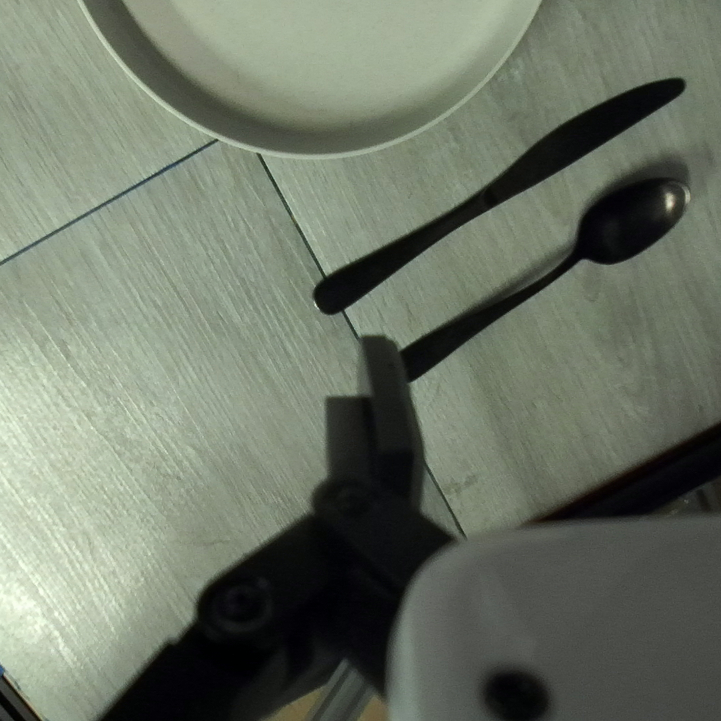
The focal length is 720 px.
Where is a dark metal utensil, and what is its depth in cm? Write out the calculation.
Position in the image: (608, 119)
Edges: (316, 304), (671, 78)
Size in the image = sqrt((671 - 316)**2 + (304 - 78)**2) = 421 px
Physical size ~ 23.6 cm
Depth = focal length * physical size / size in the image = 720 * 23.6 / 421 = 40.4 cm
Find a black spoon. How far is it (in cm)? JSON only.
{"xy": [631, 219], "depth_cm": 40.3}
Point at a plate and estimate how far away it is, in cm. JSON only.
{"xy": [310, 79], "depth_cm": 38.3}
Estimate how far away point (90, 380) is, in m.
0.423
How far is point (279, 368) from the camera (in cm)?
43.1
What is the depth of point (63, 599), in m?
0.462
